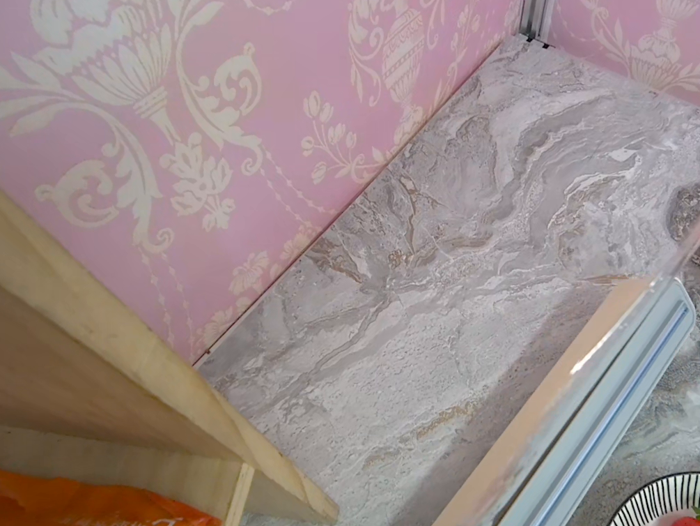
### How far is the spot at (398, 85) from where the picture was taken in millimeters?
573

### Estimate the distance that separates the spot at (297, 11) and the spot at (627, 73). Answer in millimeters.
574

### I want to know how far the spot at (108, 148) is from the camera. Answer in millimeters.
359

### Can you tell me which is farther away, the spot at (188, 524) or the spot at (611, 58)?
spot at (611, 58)

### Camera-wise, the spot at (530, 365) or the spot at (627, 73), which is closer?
spot at (530, 365)

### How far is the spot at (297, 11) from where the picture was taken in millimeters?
420

